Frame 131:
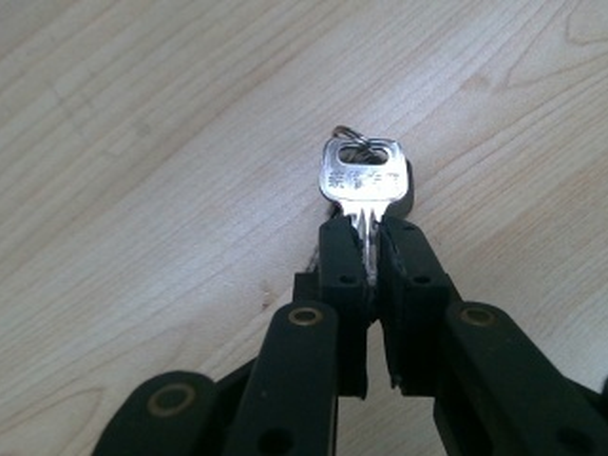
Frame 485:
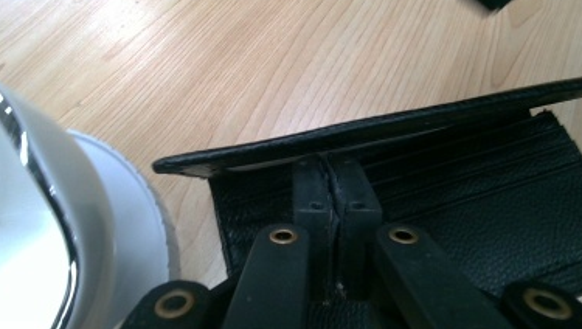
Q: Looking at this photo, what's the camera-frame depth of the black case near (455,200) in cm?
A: Somewhere near 17 centimeters.
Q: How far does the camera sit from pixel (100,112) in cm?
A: The camera is 19 centimeters from pixel (100,112).
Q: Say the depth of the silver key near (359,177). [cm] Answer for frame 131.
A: 11 centimeters, roughly.
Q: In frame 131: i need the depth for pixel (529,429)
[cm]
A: Pixel (529,429) sits about 5 centimeters away.
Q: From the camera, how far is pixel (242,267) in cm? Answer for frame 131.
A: Roughly 15 centimeters from the viewpoint.
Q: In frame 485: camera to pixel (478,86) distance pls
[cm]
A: Roughly 21 centimeters.
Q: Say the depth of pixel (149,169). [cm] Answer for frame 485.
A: Maybe 18 centimeters.
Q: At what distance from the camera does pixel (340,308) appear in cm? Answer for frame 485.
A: About 14 centimeters from the camera.
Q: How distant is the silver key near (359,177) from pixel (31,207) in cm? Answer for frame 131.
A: Close to 13 centimeters.
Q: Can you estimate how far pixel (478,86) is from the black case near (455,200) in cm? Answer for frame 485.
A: Roughly 8 centimeters.
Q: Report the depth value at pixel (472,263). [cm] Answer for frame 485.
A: It's roughly 15 centimeters from the lens.
